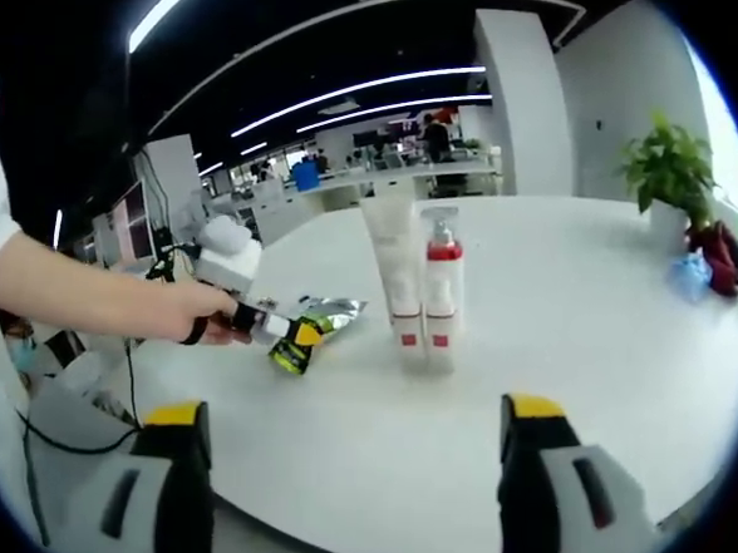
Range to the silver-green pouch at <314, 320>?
It's about 35.0 cm away.

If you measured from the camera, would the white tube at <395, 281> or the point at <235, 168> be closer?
That's the white tube at <395, 281>.

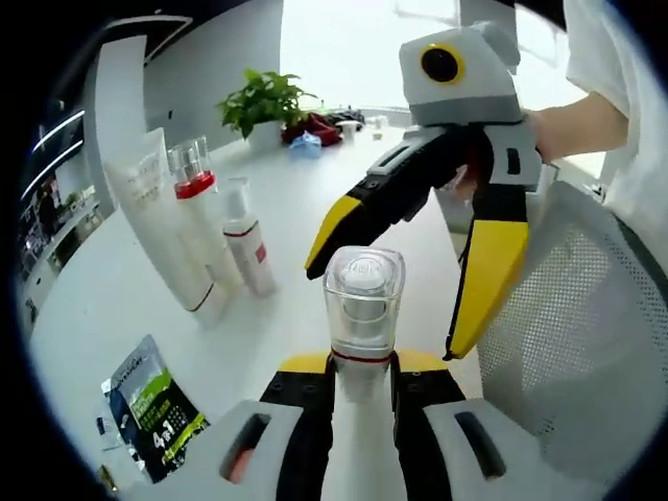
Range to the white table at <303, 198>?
It's about 40.3 cm away.

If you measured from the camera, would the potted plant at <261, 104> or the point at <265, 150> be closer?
That's the potted plant at <261, 104>.

